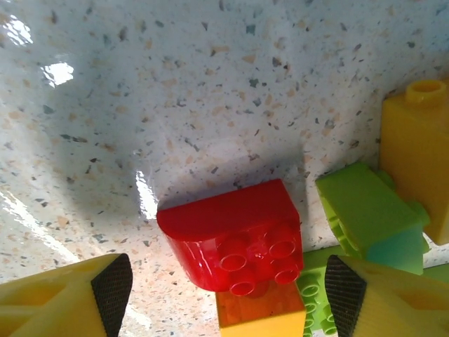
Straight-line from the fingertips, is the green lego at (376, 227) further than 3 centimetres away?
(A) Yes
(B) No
A
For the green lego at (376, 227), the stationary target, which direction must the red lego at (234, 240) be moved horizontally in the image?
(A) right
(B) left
A
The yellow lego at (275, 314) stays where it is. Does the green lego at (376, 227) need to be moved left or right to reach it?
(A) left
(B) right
A
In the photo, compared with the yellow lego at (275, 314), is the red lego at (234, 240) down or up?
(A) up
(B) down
A
